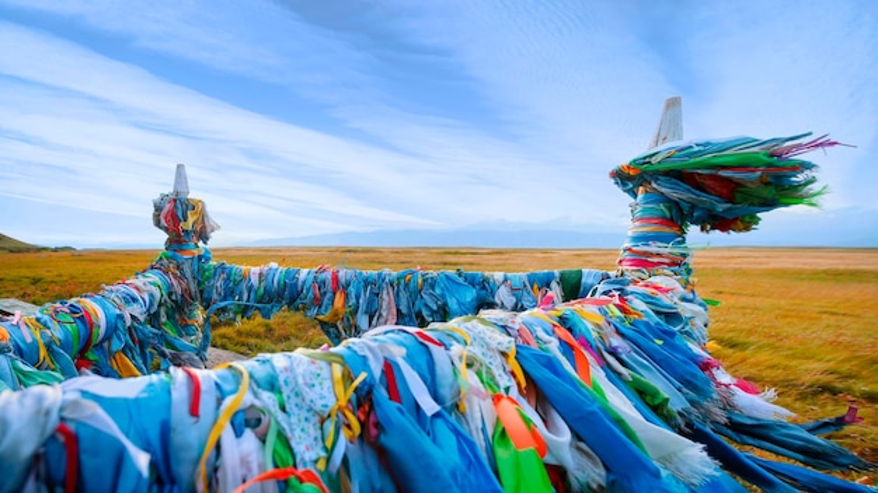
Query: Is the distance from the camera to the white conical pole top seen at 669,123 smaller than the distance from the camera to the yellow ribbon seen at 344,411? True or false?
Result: false
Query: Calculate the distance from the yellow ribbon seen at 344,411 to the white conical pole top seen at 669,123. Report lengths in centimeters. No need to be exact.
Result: 189 centimeters
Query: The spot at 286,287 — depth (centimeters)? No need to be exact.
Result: 277 centimeters
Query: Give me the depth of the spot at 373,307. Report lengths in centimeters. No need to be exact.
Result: 269 centimeters
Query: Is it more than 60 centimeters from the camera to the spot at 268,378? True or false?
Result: true
